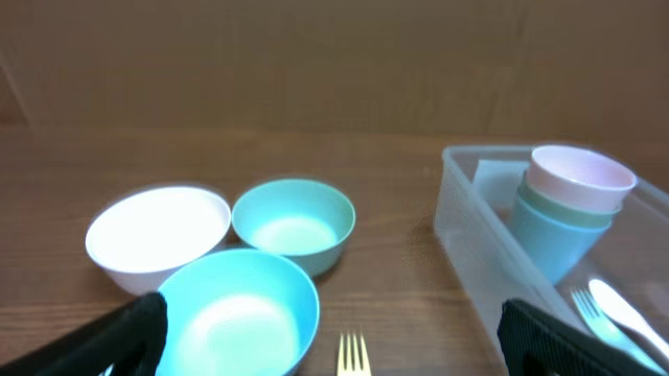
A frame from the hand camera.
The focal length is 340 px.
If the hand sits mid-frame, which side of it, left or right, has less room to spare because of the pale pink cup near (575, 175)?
Right
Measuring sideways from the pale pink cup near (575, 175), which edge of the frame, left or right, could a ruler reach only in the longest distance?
Left
